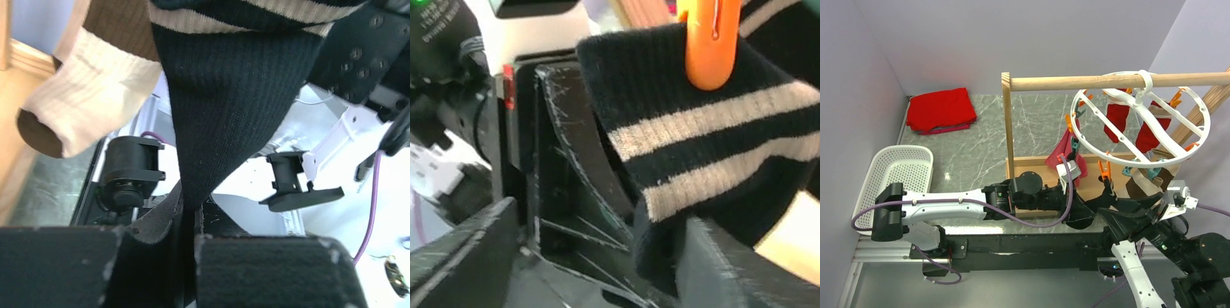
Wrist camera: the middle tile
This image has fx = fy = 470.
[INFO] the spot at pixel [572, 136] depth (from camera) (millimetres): 188
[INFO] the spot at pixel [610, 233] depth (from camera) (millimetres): 206
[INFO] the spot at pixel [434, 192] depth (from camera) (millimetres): 585
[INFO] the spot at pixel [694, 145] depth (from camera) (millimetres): 133
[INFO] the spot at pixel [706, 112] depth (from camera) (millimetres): 135
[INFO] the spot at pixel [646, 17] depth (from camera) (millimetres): 429
